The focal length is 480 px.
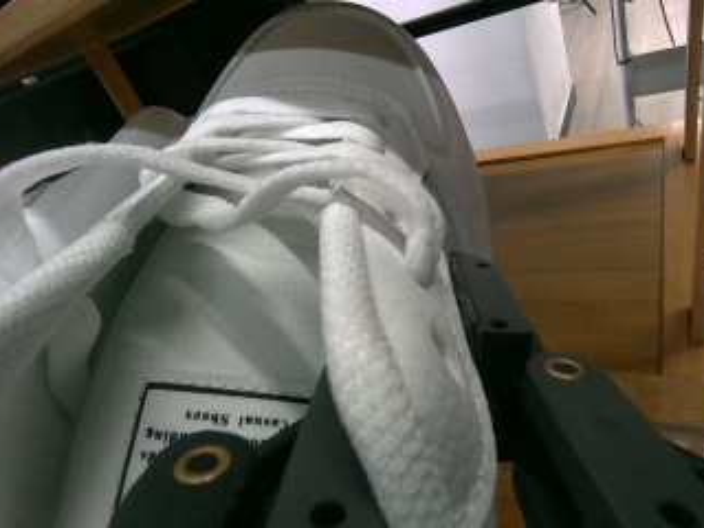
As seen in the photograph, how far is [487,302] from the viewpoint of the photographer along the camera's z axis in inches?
3.43

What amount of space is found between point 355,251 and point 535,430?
0.126 ft

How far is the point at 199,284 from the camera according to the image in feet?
0.357

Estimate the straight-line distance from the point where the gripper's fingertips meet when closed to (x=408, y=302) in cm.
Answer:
4.0

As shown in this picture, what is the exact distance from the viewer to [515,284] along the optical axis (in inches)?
9.39

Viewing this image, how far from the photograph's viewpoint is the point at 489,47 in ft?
5.397

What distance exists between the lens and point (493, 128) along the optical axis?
185.3 centimetres

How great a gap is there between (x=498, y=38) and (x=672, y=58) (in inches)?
22.21

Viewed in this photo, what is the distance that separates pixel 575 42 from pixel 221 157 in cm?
337.8

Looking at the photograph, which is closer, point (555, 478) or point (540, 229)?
point (555, 478)

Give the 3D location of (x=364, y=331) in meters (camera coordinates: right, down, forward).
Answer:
(0.002, 0.009, 0.064)

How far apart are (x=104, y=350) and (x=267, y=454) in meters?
0.056

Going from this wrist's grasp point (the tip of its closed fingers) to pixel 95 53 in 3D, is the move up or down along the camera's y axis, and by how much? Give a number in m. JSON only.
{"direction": "up", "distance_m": 0.189}

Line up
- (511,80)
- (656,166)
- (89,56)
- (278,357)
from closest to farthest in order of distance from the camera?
(278,357)
(656,166)
(89,56)
(511,80)

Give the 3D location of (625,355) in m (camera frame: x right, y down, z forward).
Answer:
(0.109, 0.036, 0.180)

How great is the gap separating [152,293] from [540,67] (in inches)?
76.15

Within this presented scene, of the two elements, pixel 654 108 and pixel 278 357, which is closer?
pixel 278 357

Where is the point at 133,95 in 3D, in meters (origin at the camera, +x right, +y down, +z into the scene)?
(-0.204, -0.158, 0.466)

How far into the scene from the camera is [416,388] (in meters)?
0.059

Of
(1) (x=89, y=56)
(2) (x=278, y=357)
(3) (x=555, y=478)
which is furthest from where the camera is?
(1) (x=89, y=56)

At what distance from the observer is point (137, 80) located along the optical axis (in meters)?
1.551

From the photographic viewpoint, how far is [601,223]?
24.8 cm

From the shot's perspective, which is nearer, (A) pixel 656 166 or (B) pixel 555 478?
(B) pixel 555 478

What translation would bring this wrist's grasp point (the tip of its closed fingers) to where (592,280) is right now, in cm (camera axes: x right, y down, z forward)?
(9.6, 0.1, 10.7)

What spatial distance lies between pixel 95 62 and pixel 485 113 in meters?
1.625

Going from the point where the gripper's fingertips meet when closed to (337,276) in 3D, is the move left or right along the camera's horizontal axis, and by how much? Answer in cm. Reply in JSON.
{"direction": "left", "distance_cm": 2.1}

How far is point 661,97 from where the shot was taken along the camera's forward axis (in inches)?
69.40
